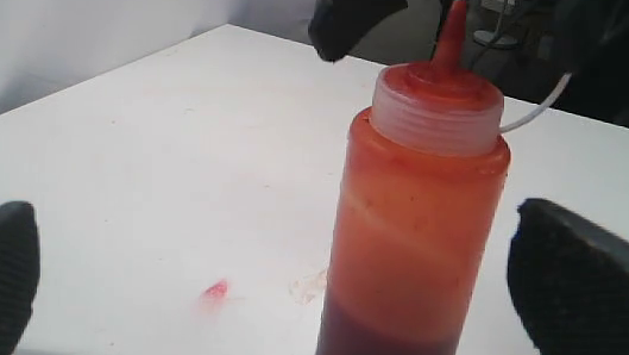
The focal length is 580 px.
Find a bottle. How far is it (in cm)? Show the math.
Position in the image: (413, 255)
Endpoints: (339, 198), (491, 222)
Apparent size = √((491 - 339)² + (222 - 198)²) = 154 px
True size ≈ 6.8 cm
Distance = focal length × true size / apparent size = 580 × 6.8 / 154 = 25.6 cm
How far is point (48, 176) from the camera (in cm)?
48.2
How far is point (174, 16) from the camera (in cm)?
75.3
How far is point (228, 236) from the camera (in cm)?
43.1
